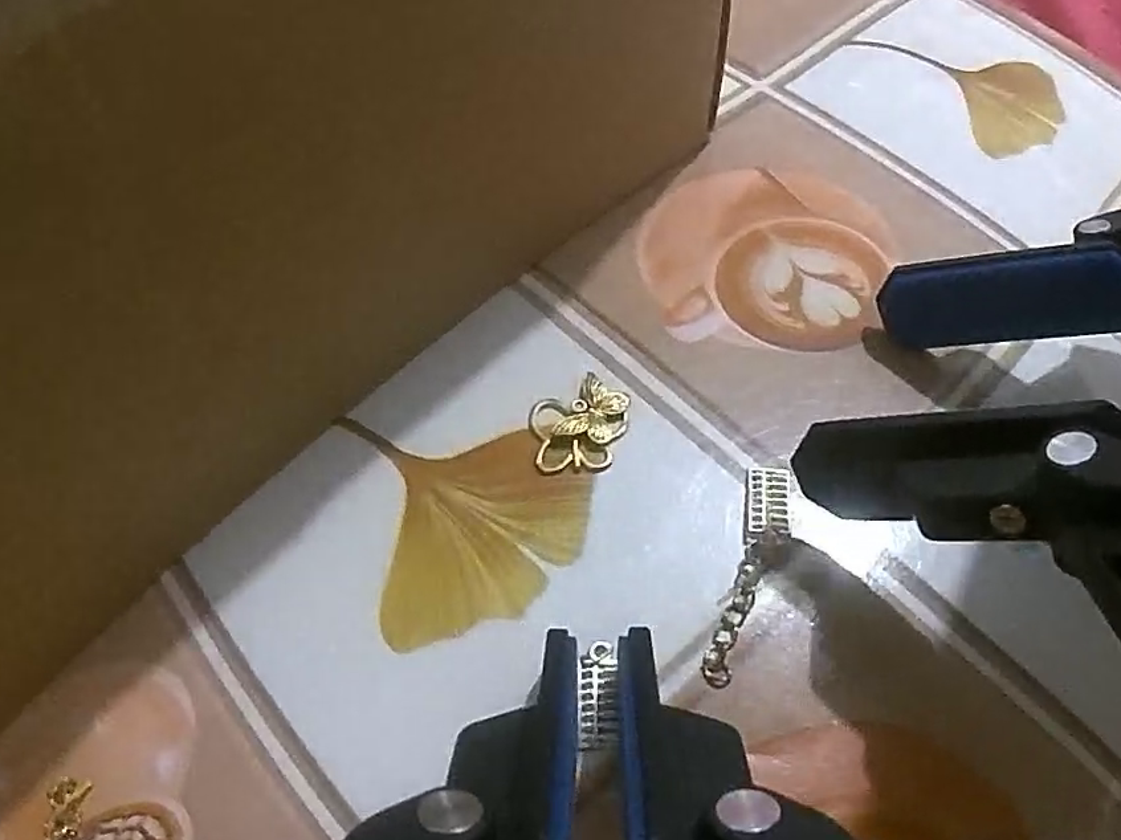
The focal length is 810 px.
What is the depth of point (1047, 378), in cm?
15.8
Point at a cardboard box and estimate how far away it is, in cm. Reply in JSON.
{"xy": [127, 142], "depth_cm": 8.1}
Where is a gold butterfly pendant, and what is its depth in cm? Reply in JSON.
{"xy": [582, 436], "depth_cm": 15.1}
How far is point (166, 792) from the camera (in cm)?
11.5
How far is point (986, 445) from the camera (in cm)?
10.5
